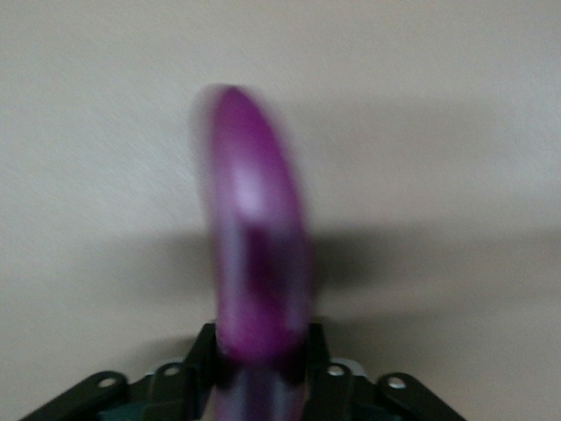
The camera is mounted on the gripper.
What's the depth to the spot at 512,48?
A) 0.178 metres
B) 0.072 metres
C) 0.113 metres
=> A) 0.178 metres
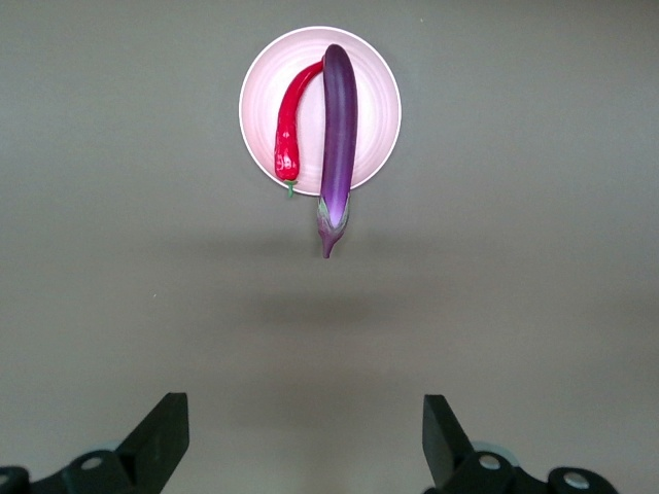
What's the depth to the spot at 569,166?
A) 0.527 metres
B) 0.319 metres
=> A) 0.527 metres
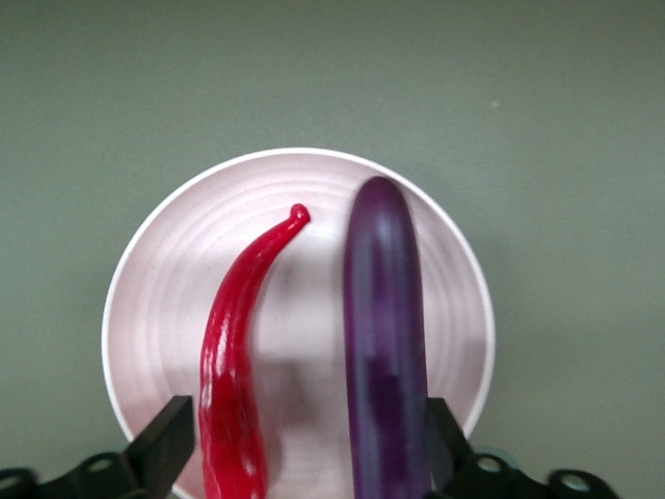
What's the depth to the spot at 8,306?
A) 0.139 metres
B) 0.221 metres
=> B) 0.221 metres
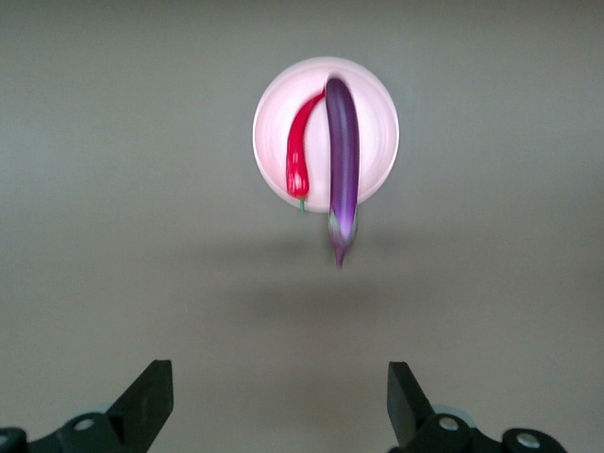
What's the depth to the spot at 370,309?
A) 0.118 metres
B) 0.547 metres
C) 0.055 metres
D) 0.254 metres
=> B) 0.547 metres
